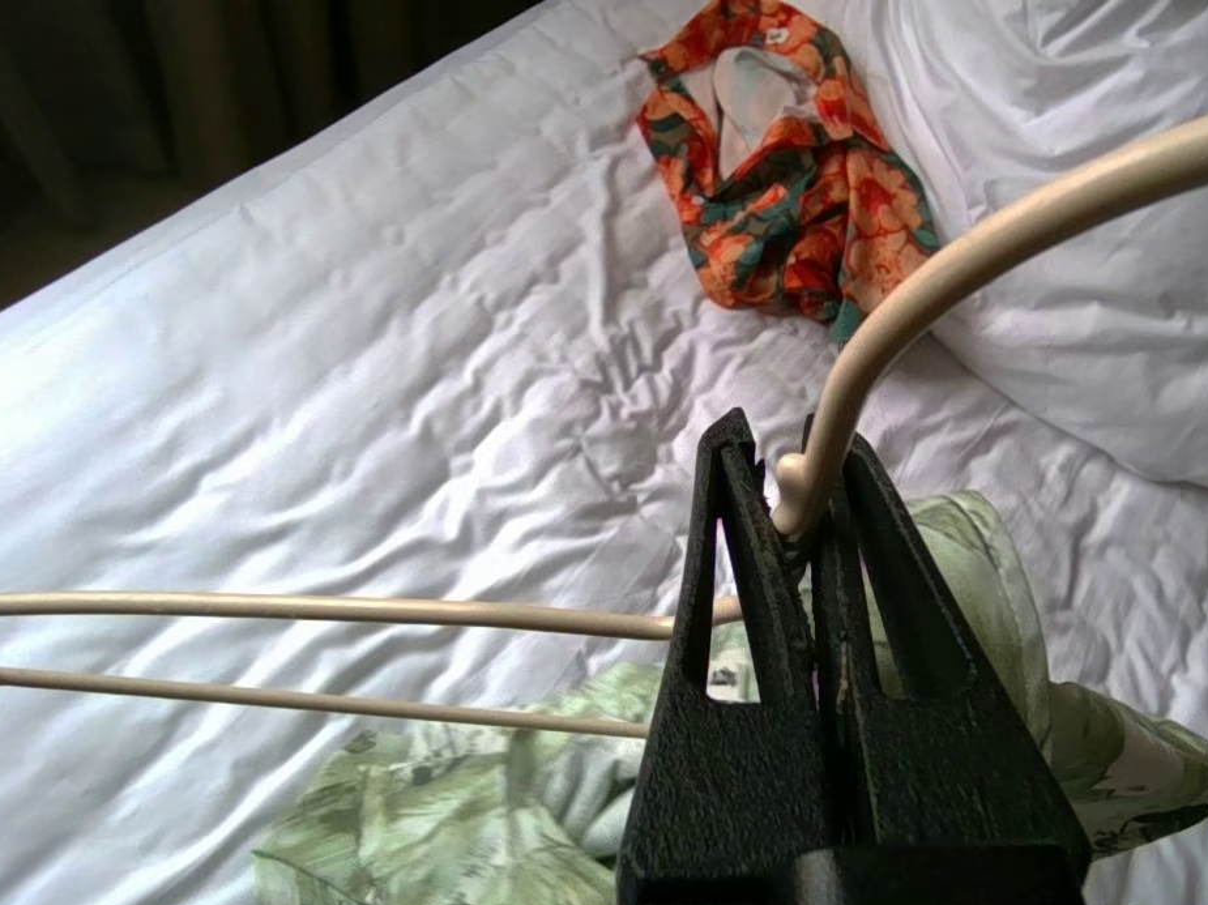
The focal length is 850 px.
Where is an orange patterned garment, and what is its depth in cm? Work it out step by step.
Location: (793, 187)
Opposite edges: (682, 225), (874, 116)
Span in pixels = √((874 - 682)² + (225 - 116)²) = 221 px
Actual span ≈ 22.0 cm
Distance = focal length · actual span / span in pixels = 850 · 22.0 / 221 = 84.6 cm
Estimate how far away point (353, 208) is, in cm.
76.1
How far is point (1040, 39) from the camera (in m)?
0.73
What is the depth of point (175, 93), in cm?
129.5
